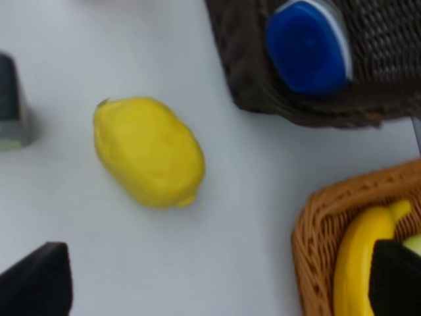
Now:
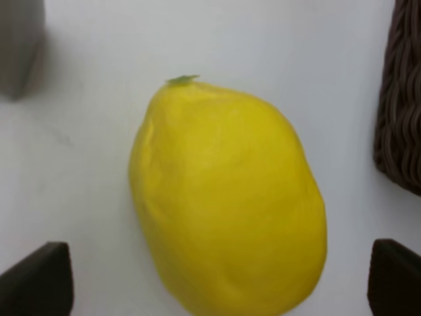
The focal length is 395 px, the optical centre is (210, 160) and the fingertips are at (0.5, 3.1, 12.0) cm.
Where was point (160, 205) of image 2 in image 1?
[114, 158]
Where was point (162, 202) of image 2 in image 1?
[114, 156]
